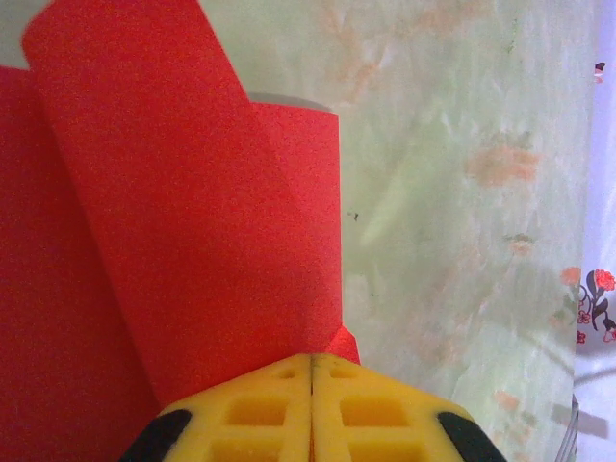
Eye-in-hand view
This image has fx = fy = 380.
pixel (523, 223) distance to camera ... 26.4 centimeters
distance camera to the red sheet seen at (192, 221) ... 7.0 centimeters
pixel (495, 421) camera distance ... 24.4 centimeters
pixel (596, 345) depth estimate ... 54.9 centimeters
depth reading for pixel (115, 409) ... 6.4 centimeters
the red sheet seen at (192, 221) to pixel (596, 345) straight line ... 67.5 centimeters
